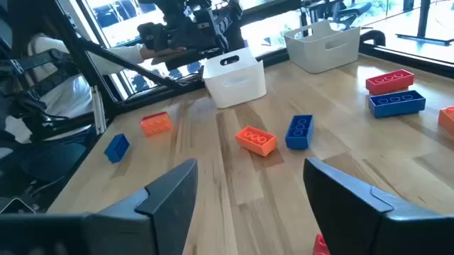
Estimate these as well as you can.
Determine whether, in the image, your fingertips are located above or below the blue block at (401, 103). Below.
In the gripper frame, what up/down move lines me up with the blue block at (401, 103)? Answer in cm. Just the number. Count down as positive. 2.7
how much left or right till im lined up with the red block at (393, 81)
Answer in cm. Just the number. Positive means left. -26.6
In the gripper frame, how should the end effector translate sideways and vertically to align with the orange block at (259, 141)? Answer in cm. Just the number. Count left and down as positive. [-3.1, 8.8]
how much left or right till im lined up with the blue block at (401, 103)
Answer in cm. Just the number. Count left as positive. -23.5
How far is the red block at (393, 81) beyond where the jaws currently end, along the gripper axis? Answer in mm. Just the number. 299
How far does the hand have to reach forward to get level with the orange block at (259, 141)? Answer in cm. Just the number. 22.7
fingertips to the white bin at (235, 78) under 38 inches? Yes.
